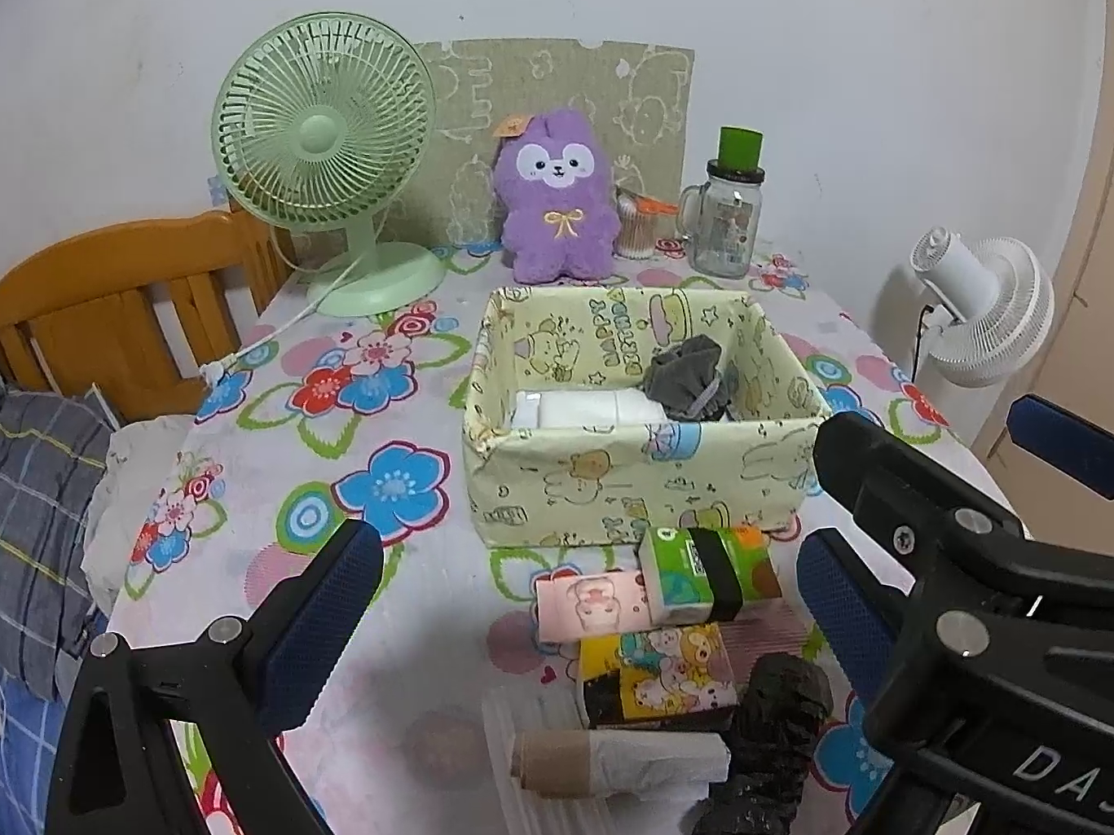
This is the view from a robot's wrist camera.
**If the white floor fan at x=981, y=301 started tipping sideways toward the purple plush, which side of the white floor fan at x=981, y=301, left or right as the camera sees it, would need a brace?**
left

**If the green lid tows the green desk fan at x=321, y=138 behind it, which way is the pair heading in the image, right or left?**
right

**Would the green desk fan at x=321, y=138 be in the half of this photo touching the neighbouring image if the neighbour went on the right?**
no

**Would tapping the green lid from the left move it closer to the middle of the image?**
no

**To bring the camera into contact with one of the purple plush or the paper roll, which needs less travel?**
the paper roll

